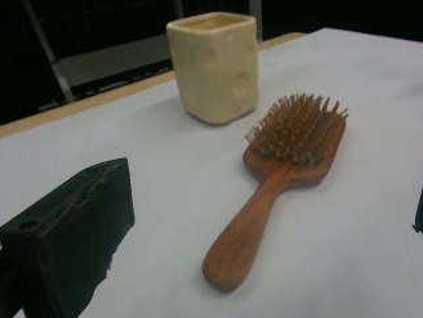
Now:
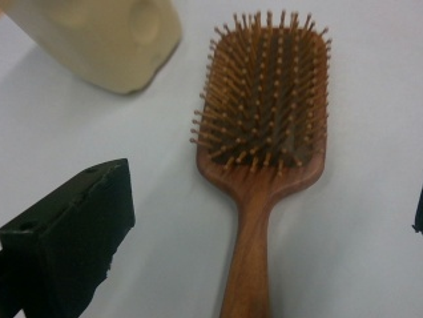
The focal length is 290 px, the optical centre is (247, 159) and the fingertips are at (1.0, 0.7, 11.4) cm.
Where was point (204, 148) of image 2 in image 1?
[251, 146]
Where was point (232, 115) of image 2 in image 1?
[274, 132]
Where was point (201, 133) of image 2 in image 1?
[253, 137]
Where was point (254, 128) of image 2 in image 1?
[285, 140]
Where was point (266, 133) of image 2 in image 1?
[293, 145]
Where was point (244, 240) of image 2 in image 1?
[254, 197]
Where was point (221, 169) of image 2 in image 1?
[258, 159]
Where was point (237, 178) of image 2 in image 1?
[266, 164]
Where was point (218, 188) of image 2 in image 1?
[251, 173]
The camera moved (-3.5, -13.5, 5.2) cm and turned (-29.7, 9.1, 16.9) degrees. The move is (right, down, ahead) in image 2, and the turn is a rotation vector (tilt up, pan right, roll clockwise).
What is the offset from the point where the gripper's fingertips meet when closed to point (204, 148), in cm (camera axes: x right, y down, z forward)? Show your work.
In image 1: (251, 146)
Lens distortion: small
With the camera's turn undone = (251, 146) rotated by (29.7, -9.1, -16.9) degrees = (170, -16)
Parallax in y = -16 − 148 = -164 px
Pixels from centre = -16 − 159 = -175 px
Depth = (focal length × move down − pixels from centre × move ahead) / parallax = (290 × (-13.5) − (-175) × 5.2) / (-164) = (-3915 − (-910)) / (-164) = -3005 / (-164) = 18.3 cm
Right of the camera = (x − centre x) × depth / focal length = (204 − 247) × 18.3 / 290 = -2.7 cm
Down from the camera = (y − centre y) × depth / focal length = (148 − 159) × 18.3 / 290 = -0.7 cm
Offset = (right, down, depth) − fingertips = (-2.7, -0.7, 18.3) − (1.0, 0.7, 11.4) = (-3.7, -1.4, 6.9) cm
Would closing now pinch that exact spot? no
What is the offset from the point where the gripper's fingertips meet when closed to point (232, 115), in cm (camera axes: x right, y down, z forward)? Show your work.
In image 1: (274, 132)
Lens distortion: small
With the camera's turn undone = (274, 132) rotated by (29.7, -9.1, -16.9) degrees = (191, -43)
Parallax in y = -43 − 115 = -158 px
Pixels from centre = -43 − 159 = -202 px
Depth = (focal length × move down − pixels from centre × move ahead) / parallax = (290 × (-13.5) − (-202) × 5.2) / (-158) = (-3915 − (-1050.4)) / (-158) = -2864.6 / (-158) = 18.1 cm
Right of the camera = (x − centre x) × depth / focal length = (232 − 247) × 18.1 / 290 = -0.9 cm
Down from the camera = (y − centre y) × depth / focal length = (115 − 159) × 18.1 / 290 = -2.7 cm
Offset = (right, down, depth) − fingertips = (-0.9, -2.7, 18.1) − (1.0, 0.7, 11.4) = (-1.9, -3.4, 6.7) cm
Would closing now pinch that exact spot? no
